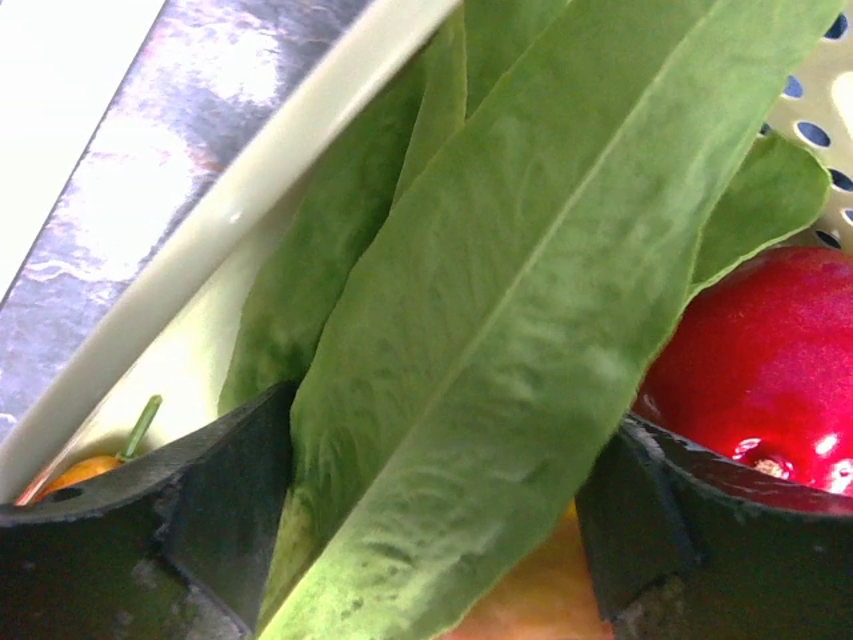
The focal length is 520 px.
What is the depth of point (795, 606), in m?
0.056
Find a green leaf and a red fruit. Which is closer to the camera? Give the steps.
Green leaf: pixel (533, 307), depth ≈ 8.5 cm
Red fruit: pixel (773, 374), depth ≈ 11.6 cm
Compare the depths: 8.5 < 11.6
Closer to the camera: green leaf
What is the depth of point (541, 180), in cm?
8.2
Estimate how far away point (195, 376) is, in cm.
15.6
